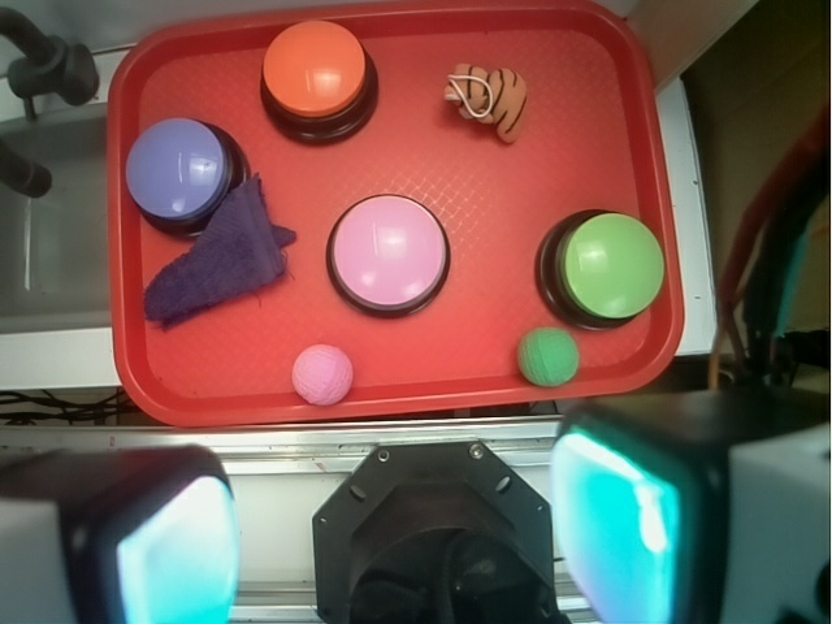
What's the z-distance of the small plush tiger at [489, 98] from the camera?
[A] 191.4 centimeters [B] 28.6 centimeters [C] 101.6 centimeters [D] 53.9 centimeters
[B] 28.6 centimeters
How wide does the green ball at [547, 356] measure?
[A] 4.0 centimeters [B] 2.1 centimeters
[A] 4.0 centimeters
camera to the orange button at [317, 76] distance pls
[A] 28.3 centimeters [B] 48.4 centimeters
[A] 28.3 centimeters
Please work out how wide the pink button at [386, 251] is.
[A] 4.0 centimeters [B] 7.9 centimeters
[B] 7.9 centimeters
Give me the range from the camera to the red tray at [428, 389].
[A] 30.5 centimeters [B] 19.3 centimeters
[A] 30.5 centimeters
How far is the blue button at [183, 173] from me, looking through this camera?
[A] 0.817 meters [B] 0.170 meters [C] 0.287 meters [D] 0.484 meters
[C] 0.287 meters
